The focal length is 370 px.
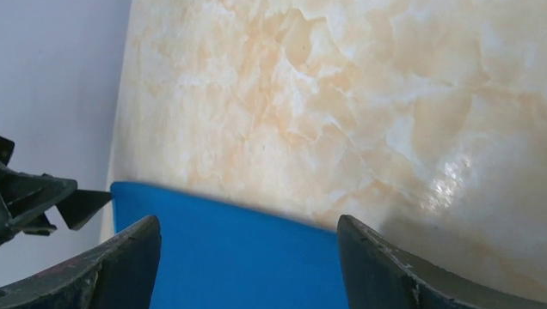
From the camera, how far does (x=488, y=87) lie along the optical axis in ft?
0.392

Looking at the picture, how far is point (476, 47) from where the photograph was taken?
0.124 m

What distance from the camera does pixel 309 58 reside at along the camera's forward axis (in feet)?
0.642

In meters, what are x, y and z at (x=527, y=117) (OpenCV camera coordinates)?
(0.073, -0.011, 0.109)

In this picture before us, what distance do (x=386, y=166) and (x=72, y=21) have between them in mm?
614

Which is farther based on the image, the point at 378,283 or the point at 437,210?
the point at 437,210

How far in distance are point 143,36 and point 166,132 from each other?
0.183m

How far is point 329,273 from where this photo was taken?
0.171 m

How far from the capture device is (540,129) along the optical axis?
0.349 ft

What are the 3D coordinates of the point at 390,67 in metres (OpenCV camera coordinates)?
(0.047, -0.035, 0.152)

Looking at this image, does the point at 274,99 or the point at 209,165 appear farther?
the point at 209,165

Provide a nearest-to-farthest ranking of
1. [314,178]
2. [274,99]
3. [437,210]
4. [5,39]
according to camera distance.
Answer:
[437,210] → [314,178] → [274,99] → [5,39]

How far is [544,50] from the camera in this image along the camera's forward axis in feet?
0.353

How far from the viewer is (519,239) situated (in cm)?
10.8

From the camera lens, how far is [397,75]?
149 millimetres

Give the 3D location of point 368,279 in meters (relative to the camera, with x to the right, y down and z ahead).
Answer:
(0.028, 0.037, 0.109)

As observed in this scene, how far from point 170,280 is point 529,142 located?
327 millimetres

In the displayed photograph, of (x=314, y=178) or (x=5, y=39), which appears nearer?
(x=314, y=178)

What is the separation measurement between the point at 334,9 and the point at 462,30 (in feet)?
0.229

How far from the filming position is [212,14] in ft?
1.003

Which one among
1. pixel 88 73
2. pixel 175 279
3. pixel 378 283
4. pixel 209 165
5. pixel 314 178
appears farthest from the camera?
pixel 88 73

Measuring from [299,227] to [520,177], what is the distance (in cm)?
10.6

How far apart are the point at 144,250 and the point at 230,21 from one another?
0.674 ft
